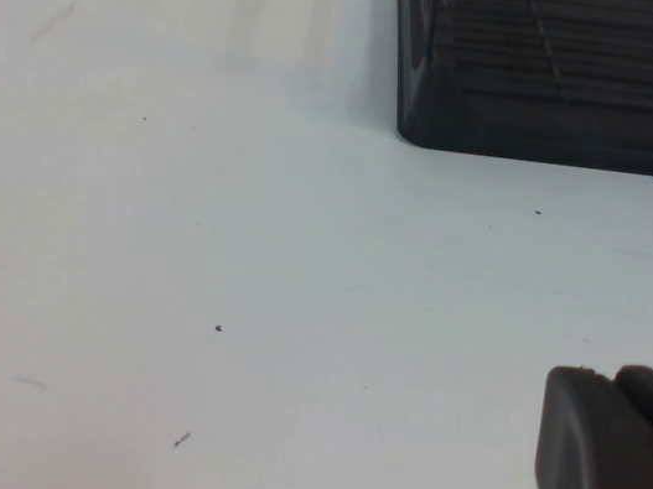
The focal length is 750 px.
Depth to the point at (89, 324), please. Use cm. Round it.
30

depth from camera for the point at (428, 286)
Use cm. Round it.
32

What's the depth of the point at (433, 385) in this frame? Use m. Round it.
0.28

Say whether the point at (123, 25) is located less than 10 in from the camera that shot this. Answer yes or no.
No

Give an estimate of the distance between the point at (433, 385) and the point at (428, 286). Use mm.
53

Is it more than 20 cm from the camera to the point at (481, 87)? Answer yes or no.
Yes

